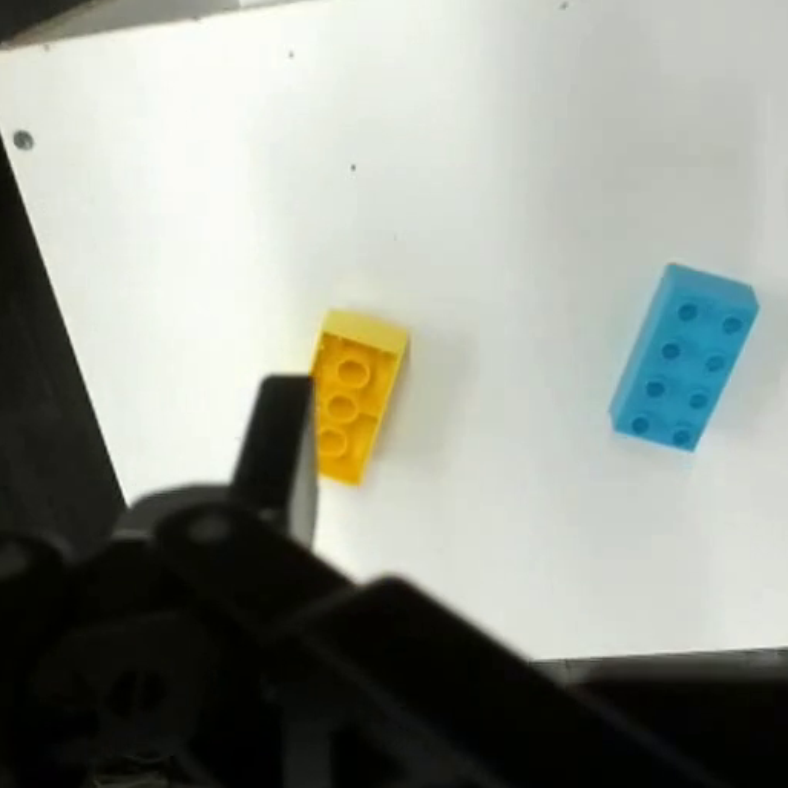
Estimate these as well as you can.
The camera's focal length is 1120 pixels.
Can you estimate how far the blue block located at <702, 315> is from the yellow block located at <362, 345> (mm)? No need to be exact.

Straight line: 123 millimetres.

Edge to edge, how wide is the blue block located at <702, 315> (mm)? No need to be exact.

Around 35 millimetres across.

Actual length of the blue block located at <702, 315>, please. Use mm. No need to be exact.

close to 64 millimetres

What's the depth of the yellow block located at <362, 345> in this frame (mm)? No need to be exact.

Close to 418 millimetres.

